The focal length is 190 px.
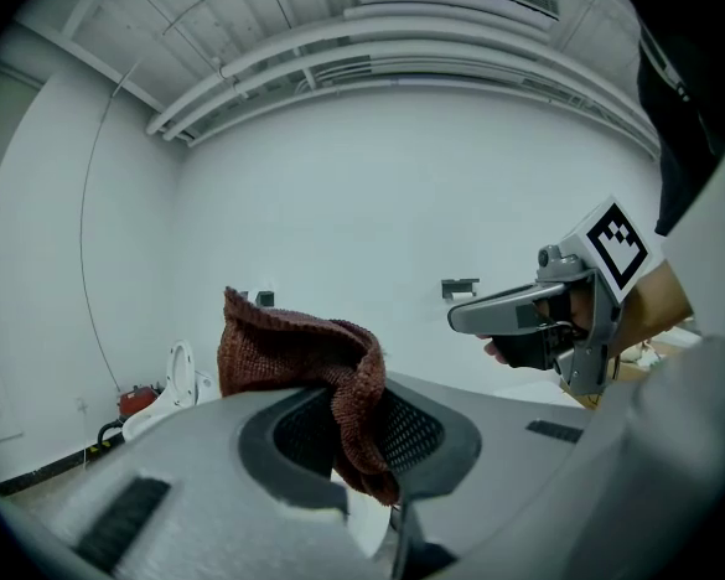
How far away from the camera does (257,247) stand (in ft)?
3.533

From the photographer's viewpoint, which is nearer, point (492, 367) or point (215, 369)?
point (492, 367)

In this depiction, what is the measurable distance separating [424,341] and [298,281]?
786 millimetres

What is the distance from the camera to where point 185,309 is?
45.86 inches

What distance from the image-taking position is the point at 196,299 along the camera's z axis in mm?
1147

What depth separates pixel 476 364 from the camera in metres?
0.947

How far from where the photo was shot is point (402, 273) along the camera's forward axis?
0.982 metres

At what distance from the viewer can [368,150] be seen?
977 millimetres

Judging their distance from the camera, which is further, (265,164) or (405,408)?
(265,164)

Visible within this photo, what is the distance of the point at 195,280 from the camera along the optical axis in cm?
114.6

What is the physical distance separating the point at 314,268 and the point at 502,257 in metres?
1.075

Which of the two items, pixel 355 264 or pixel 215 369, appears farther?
pixel 215 369

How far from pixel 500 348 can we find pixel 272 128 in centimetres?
177.4

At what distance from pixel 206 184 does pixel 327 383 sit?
1.898 m

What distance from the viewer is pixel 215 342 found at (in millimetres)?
1133

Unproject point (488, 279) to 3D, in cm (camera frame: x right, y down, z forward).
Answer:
(69.7, -5.2, 92.8)

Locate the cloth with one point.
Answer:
(310,361)

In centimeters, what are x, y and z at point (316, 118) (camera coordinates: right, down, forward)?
(-31.3, -122.0, 100.5)
